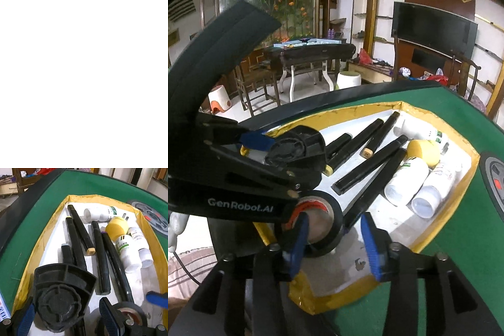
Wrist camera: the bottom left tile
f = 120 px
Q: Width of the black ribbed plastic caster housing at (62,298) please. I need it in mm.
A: around 54 millimetres
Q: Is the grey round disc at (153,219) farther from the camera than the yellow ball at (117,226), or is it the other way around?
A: the grey round disc
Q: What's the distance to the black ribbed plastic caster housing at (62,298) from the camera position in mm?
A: around 104 millimetres
